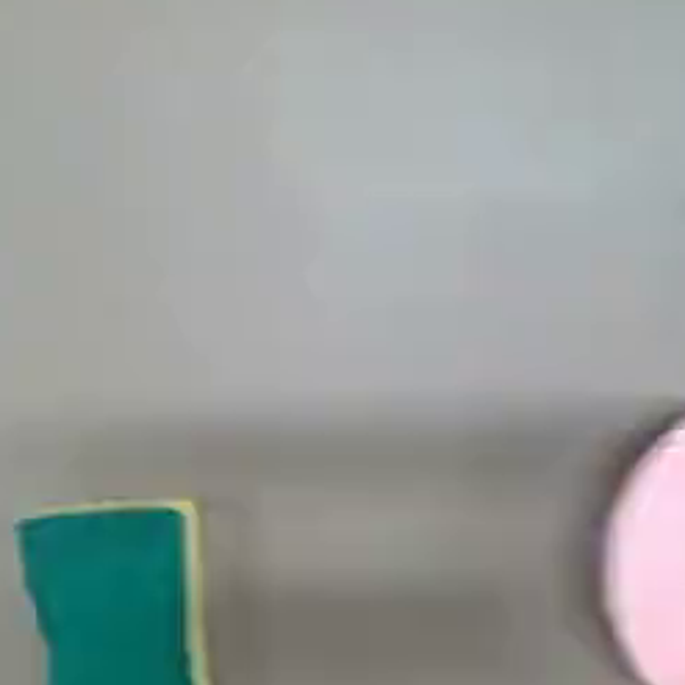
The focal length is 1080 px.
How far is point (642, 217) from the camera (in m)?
0.427
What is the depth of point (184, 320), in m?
0.440
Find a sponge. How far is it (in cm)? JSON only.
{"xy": [115, 628], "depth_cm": 43.5}
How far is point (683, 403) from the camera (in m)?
0.437
